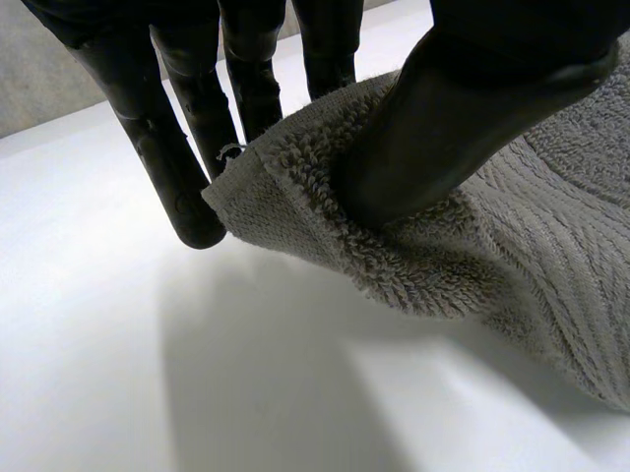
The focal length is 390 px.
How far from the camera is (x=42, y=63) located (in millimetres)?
585

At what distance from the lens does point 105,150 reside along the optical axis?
49.1 centimetres

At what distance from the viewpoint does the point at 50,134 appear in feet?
1.896

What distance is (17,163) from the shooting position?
522mm

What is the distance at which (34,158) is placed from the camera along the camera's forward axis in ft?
1.706

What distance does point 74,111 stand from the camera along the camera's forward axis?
63.0 centimetres
